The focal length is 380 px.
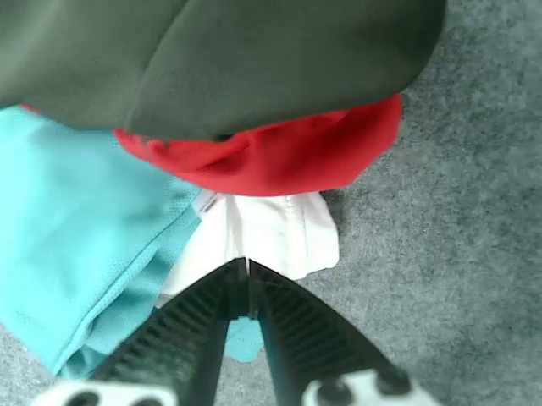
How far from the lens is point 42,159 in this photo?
166mm

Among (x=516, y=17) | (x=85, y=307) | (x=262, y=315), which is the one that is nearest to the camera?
(x=262, y=315)

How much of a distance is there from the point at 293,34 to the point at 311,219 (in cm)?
10.6

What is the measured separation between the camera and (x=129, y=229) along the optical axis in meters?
0.16

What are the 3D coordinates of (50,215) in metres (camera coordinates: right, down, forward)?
(-0.093, 0.005, 0.163)

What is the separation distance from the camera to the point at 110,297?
159 mm

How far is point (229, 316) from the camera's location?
116 mm

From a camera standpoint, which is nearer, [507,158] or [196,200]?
[196,200]

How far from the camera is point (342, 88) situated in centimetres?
12.5

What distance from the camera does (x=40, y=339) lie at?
0.16 meters

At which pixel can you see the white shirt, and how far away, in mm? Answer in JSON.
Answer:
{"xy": [271, 233], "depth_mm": 190}

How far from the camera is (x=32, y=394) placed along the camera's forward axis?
272 mm

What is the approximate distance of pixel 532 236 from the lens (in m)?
0.23

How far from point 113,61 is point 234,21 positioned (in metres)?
0.03

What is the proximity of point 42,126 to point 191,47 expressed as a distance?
0.12 m

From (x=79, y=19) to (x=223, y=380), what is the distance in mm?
238

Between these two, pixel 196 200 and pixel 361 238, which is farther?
pixel 361 238

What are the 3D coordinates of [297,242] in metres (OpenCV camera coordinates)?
(0.014, 0.019, 0.193)
